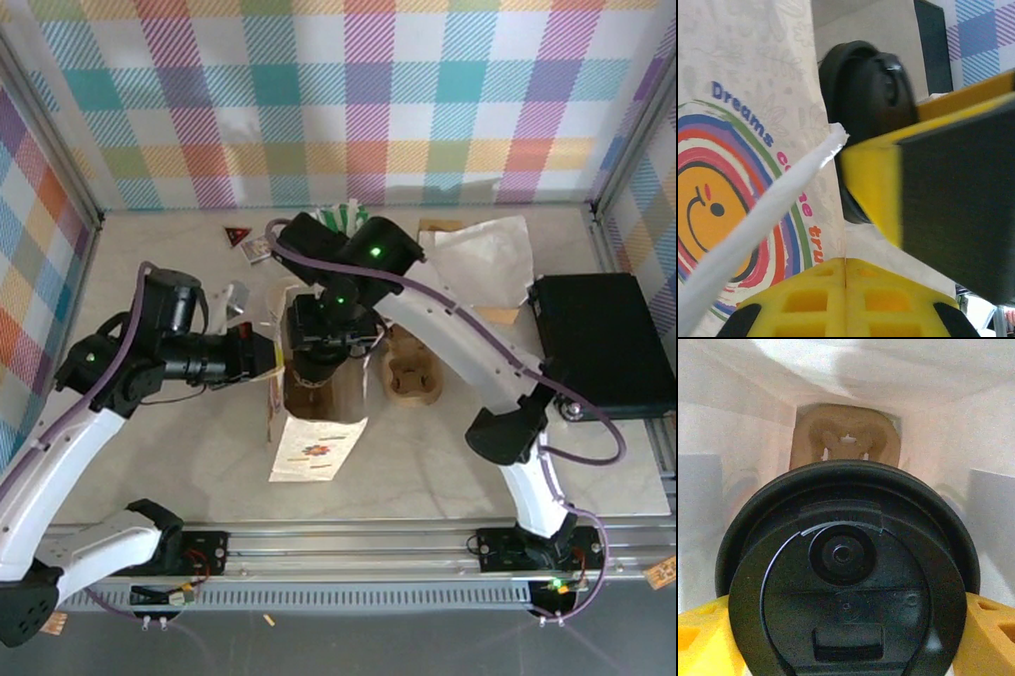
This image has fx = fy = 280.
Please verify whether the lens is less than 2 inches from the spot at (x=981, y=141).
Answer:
no
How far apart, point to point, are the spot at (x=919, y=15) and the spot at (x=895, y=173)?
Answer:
24.6 inches
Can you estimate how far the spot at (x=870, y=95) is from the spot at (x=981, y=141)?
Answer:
2.5 inches
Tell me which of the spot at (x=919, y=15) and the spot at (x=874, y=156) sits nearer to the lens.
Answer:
the spot at (x=874, y=156)
